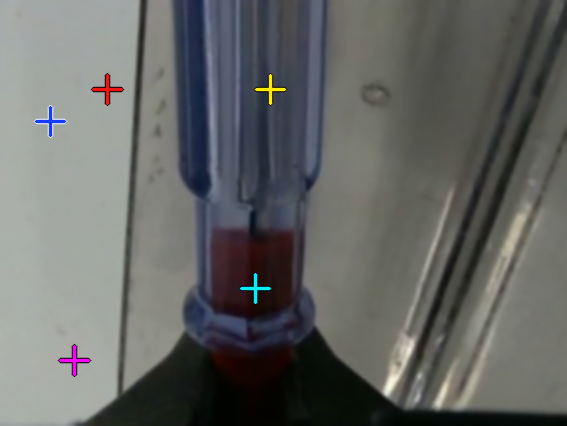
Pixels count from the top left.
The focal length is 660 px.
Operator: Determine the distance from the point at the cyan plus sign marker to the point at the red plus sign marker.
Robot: 0.145 m
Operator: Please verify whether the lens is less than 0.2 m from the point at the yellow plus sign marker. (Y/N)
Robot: Y
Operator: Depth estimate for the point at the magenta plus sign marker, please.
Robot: 0.290 m
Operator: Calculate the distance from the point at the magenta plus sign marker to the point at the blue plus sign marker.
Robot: 0.111 m
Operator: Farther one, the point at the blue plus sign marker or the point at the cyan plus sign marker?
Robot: the point at the blue plus sign marker
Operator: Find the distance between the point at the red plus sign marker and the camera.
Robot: 0.226 m
